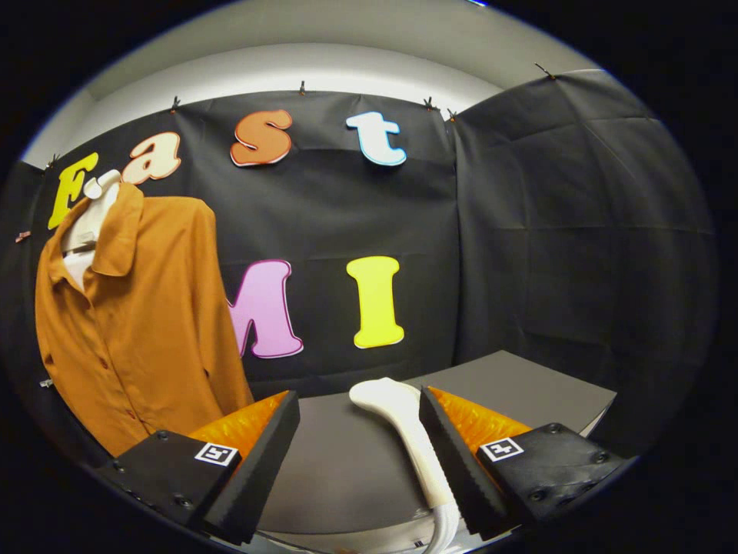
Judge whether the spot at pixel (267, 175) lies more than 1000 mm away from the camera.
nope
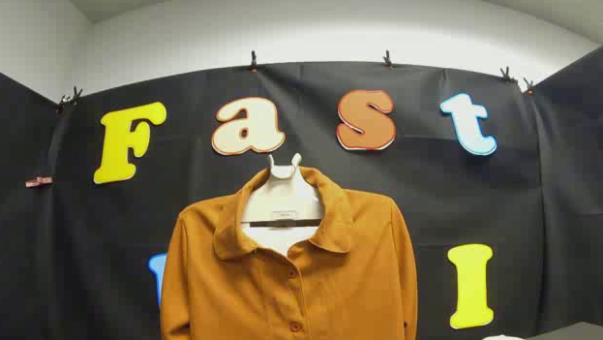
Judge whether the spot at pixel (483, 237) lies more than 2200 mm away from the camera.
nope
